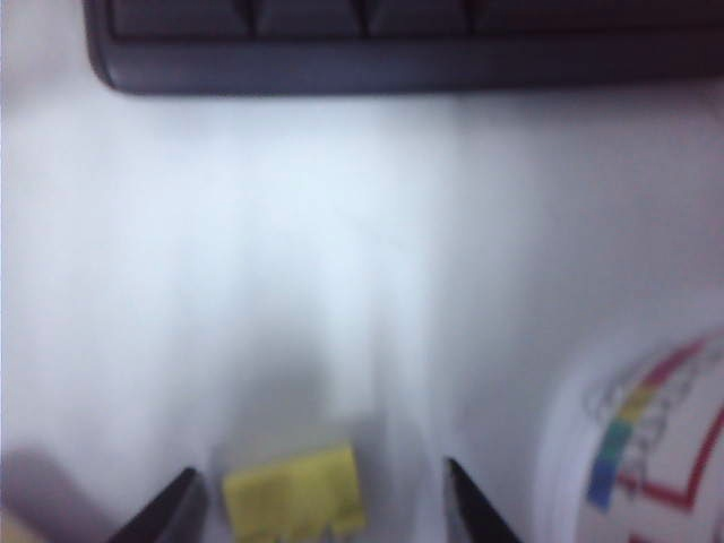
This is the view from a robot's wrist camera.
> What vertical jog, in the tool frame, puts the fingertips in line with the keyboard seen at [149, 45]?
up: 6.9 centimeters
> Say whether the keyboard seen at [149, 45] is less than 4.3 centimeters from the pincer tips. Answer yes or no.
no
